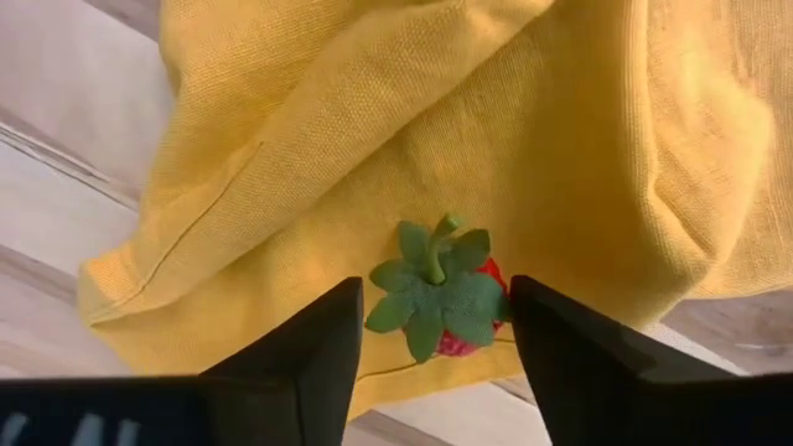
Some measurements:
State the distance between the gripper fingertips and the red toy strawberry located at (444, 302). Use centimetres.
0.4 centimetres
